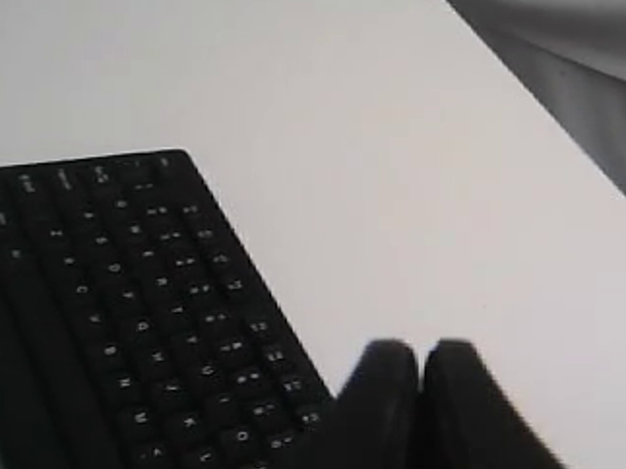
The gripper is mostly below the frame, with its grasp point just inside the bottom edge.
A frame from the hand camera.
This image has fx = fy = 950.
Which way must you shift to be aligned with the keyboard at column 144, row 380: left or right? Tell me briefly.
Left for the keyboard.

How far must I push the gripper forward so the fingertips line up with the keyboard? Tell me briefly.
Something like 275 mm.

